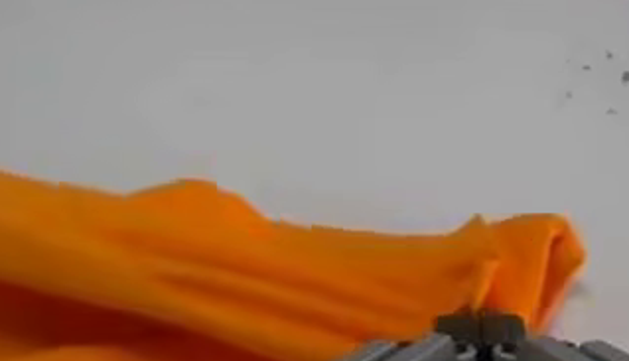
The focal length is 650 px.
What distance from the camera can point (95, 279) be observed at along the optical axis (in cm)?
27.3

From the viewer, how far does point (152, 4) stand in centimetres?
50.3

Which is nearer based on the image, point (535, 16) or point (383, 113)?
point (383, 113)

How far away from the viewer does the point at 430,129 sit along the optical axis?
0.381 metres

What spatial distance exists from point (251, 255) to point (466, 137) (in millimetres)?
159

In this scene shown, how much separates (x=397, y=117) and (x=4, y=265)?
214 millimetres

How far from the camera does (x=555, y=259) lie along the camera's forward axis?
0.272 m

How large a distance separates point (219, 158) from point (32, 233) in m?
0.105

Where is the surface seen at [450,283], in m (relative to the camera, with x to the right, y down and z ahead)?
(0.058, 0.044, 0.270)

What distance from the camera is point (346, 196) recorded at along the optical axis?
336 mm

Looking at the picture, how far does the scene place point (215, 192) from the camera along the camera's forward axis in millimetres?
314

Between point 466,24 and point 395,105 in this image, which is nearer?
point 395,105

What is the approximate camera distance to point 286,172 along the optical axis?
1.157 ft

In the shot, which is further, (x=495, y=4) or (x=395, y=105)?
(x=495, y=4)

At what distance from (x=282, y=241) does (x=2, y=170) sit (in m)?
0.156

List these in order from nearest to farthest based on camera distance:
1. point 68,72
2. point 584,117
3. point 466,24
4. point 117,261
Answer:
point 117,261
point 584,117
point 68,72
point 466,24

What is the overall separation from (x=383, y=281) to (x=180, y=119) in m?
0.174

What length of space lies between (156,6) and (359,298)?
0.316 m

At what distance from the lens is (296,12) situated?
49.5cm

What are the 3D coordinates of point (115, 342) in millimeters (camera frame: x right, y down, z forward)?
(-75, 63, 272)

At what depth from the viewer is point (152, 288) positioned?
10.71 inches

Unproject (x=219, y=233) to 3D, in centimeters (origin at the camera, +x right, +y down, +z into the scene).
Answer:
(-3.9, 2.3, 29.2)

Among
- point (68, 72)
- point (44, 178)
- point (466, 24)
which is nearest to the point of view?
point (44, 178)
